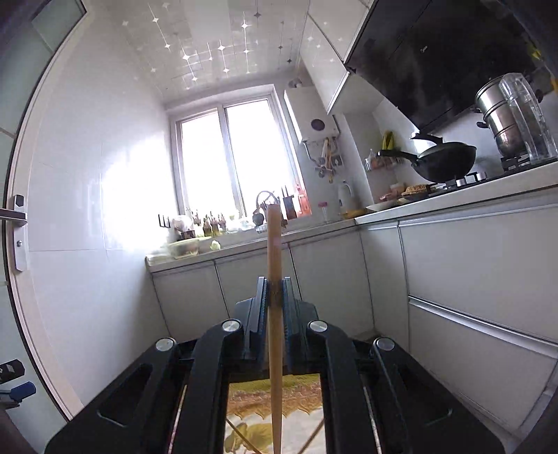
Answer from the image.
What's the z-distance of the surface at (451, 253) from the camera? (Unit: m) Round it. 0.48 m
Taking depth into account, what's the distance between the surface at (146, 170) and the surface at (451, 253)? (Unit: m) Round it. 1.68 m
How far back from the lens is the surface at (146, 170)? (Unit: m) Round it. 1.25 m
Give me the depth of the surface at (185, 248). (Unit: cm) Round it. 129 cm
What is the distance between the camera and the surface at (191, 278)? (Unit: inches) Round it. 42 in
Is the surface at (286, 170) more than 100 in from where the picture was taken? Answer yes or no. no
